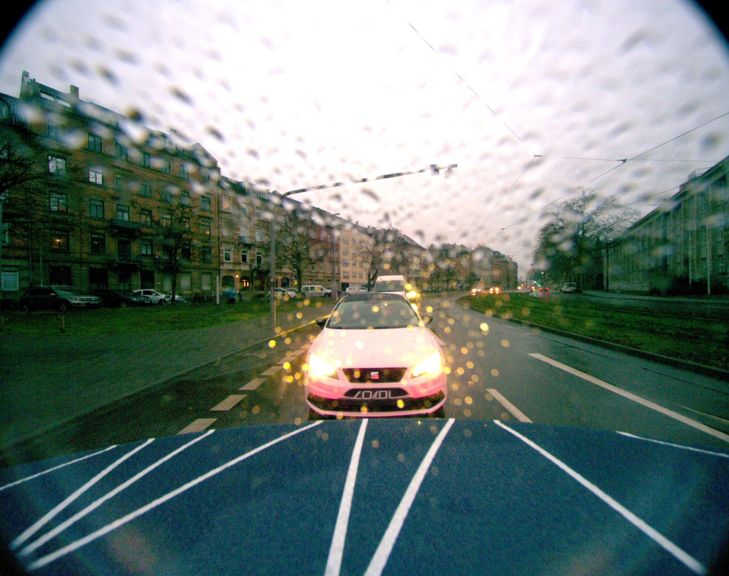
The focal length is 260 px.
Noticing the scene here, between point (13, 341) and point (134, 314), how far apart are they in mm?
8319

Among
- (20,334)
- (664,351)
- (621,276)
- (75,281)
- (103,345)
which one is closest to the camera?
(664,351)

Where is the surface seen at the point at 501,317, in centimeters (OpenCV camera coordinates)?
(632, 123, 1193)

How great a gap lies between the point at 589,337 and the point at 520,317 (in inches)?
198

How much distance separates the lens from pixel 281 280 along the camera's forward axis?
44.9m

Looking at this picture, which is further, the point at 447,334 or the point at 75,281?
the point at 75,281

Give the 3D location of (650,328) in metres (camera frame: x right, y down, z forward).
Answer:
(9.30, 1.25, 8.38)

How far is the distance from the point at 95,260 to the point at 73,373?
30.4 metres

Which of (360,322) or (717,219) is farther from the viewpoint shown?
(717,219)

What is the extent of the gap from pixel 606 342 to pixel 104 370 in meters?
11.7

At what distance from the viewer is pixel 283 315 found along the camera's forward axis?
49.5 ft

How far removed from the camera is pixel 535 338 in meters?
7.63

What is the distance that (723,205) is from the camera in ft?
79.9

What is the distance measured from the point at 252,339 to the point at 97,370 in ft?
12.5

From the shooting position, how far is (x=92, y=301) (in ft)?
55.0

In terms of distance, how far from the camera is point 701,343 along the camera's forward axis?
254 inches

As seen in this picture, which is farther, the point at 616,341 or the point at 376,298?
the point at 376,298

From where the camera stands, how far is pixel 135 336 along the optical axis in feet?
28.1

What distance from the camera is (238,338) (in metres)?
8.75

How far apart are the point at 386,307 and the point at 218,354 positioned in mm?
5000

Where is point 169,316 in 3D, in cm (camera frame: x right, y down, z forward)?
(-1116, 145, 1457)

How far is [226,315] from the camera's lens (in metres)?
14.9

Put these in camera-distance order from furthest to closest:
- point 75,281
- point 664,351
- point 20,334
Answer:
point 75,281
point 20,334
point 664,351
